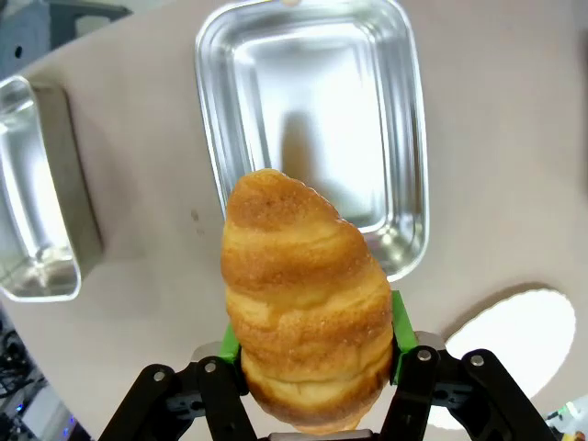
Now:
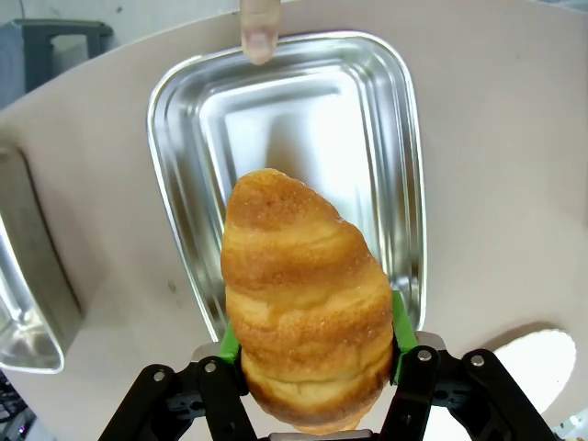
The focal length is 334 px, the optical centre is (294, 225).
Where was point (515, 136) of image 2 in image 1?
[508, 97]
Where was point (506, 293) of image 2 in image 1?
[503, 247]
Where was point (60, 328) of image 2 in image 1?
[82, 253]
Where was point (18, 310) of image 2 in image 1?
[37, 248]
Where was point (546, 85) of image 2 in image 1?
[536, 56]
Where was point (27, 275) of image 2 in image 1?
[58, 196]
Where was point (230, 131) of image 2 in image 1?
[258, 74]
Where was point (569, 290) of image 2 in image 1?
[564, 255]
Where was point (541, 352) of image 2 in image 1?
[539, 315]
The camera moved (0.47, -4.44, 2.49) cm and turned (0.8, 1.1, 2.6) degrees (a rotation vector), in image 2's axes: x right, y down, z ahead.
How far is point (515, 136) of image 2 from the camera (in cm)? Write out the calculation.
In image 1: (508, 97)
Lens distortion: too large to triangulate
Depth ≈ 20.1 cm
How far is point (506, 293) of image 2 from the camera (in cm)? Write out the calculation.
In image 1: (503, 247)
Lens distortion: too large to triangulate
Depth ≈ 25.0 cm
